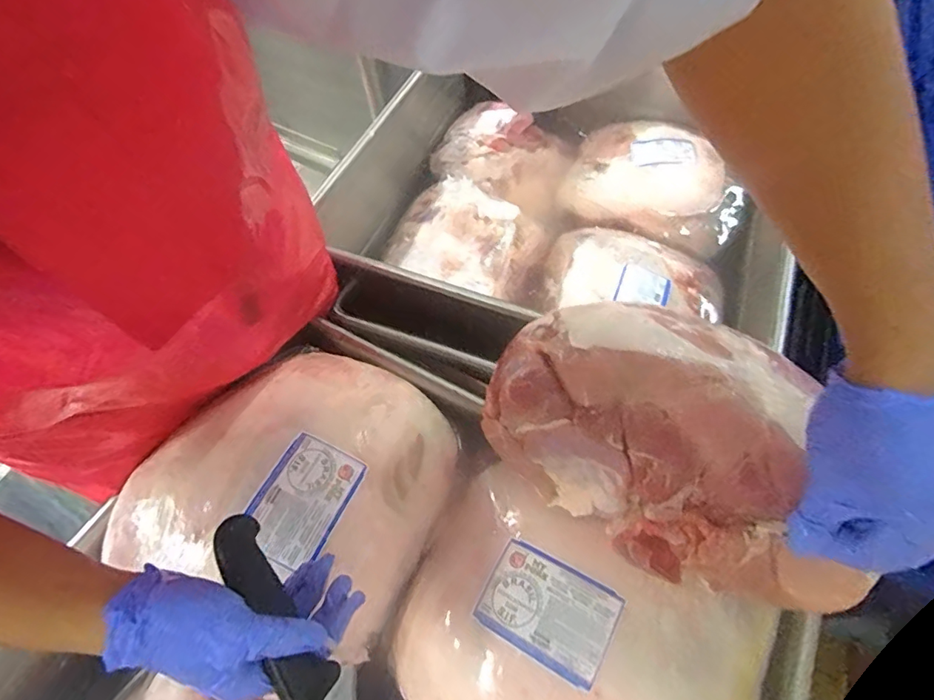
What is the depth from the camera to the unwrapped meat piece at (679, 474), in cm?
38.2
